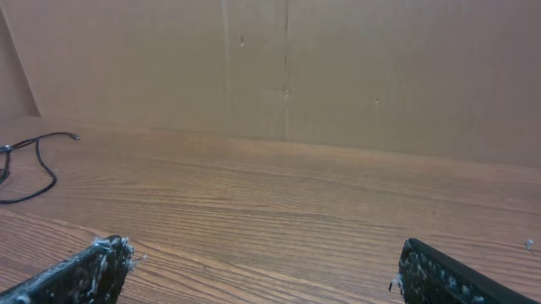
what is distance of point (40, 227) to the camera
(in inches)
15.4

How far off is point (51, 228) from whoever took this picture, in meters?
0.389

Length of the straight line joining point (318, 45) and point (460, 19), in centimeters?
24.0

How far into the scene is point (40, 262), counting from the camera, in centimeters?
33.5

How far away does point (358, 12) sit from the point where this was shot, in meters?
0.497

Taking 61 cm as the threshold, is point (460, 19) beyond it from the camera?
No

